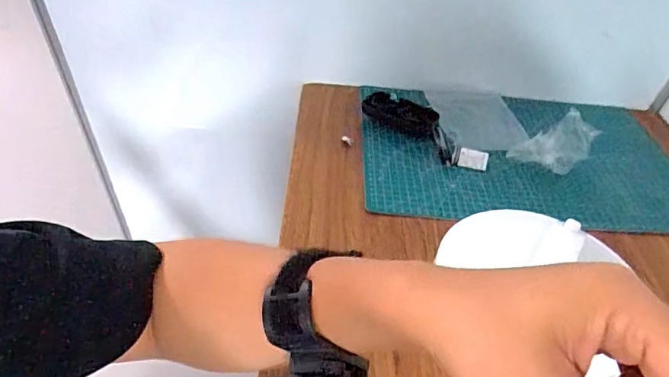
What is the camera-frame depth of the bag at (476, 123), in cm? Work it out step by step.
Opposite edges: (424, 92), (528, 138)
Actual span across the view ≈ 16.8 cm
Apparent span = √((528 - 424)² + (138 - 92)²) = 114 px
Focal length ≈ 470 px
Distance = focal length × actual span / apparent span = 470 × 16.8 / 114 = 69.3 cm
